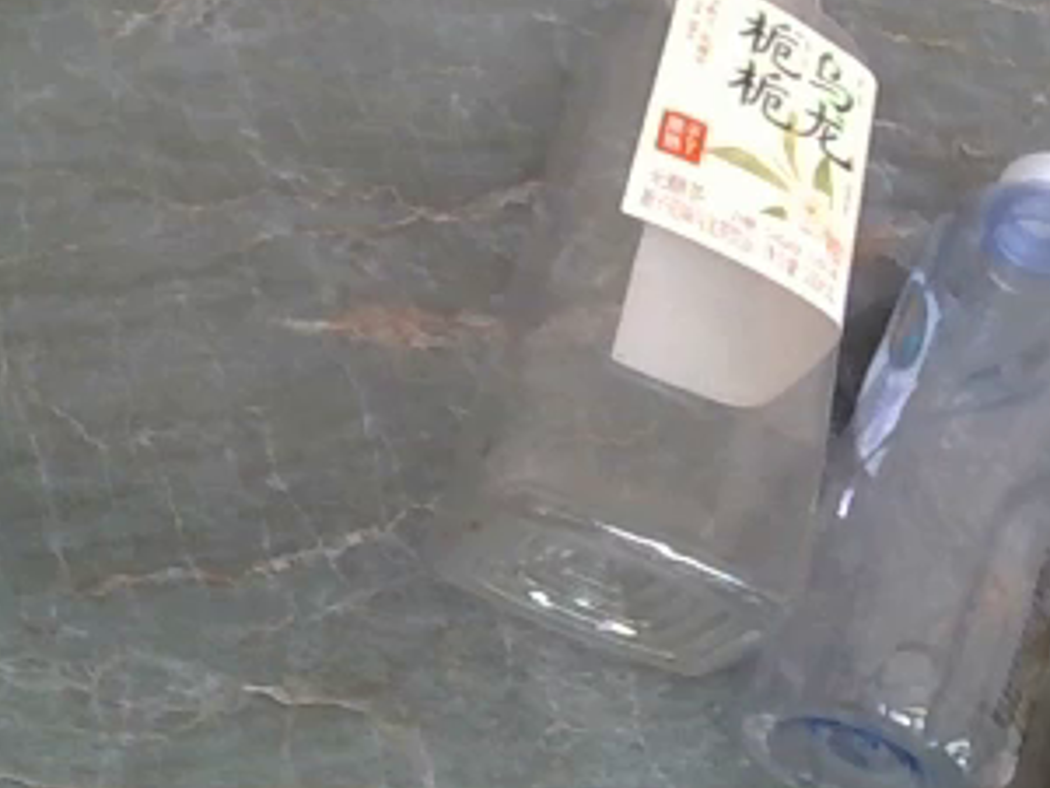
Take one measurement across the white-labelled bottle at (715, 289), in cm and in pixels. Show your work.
Real span ≈ 6.8 cm
Edge pixels: (531, 235), (836, 325)
Span in the image = √((836 − 531)² + (325 − 235)²) = 318 px
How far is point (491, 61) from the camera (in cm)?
35.7
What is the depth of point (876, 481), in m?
0.29
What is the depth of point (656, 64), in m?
0.31
